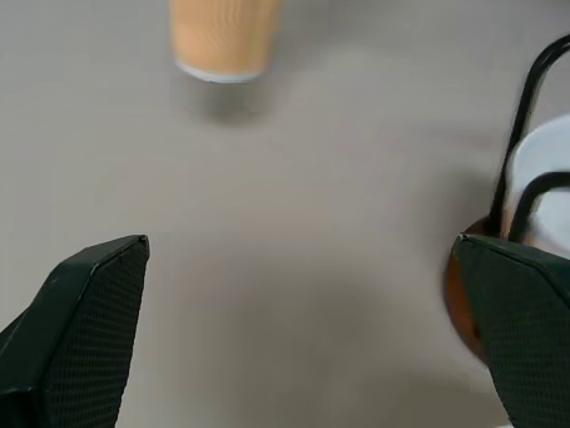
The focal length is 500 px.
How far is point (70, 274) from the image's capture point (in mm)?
74

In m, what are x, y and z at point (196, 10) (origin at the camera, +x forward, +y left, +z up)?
(0.263, 0.048, 0.110)

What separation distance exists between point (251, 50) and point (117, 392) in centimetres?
23.9

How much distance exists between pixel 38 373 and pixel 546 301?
72 mm

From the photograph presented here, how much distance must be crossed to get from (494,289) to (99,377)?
0.071 m

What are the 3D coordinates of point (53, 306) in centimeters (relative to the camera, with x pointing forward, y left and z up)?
(6.7, 3.2, -1.3)

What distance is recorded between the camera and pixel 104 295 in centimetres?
7.7

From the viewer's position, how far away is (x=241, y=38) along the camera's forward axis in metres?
0.275

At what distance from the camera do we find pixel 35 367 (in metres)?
0.058

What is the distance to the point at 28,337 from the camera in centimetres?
6.2

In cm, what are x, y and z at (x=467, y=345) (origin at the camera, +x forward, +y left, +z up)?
(24.5, -8.8, -6.4)

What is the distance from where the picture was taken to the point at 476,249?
0.332ft

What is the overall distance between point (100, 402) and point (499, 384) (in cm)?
6.9

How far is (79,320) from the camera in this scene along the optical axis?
6.7 cm

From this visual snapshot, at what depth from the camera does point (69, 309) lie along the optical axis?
66mm

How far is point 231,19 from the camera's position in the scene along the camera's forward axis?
265 millimetres
